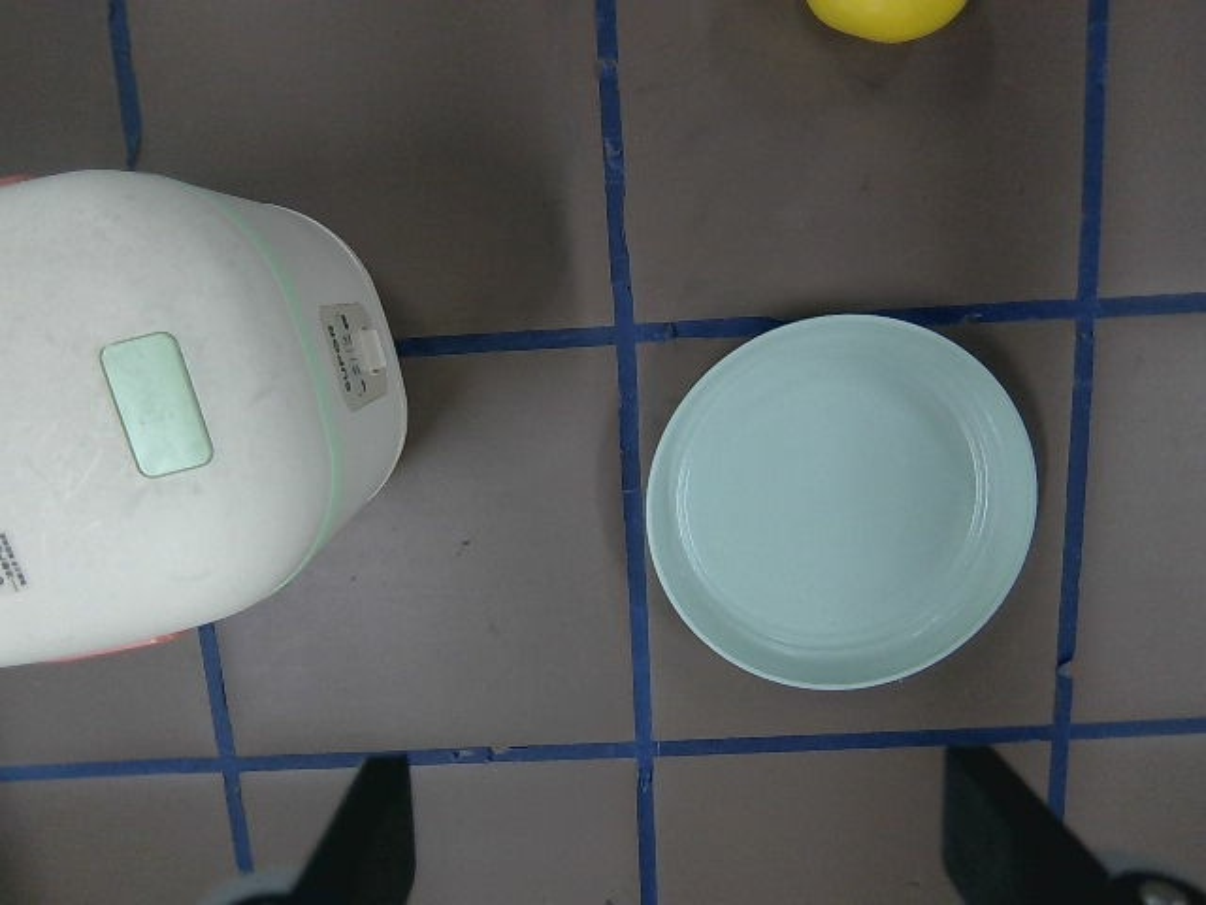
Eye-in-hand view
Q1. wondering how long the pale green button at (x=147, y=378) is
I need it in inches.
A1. It comes to about 1.7 in.

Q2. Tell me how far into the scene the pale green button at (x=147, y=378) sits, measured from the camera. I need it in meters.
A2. Somewhere near 0.282 m.

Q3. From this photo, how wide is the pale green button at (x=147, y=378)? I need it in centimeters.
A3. My estimate is 2.5 cm.

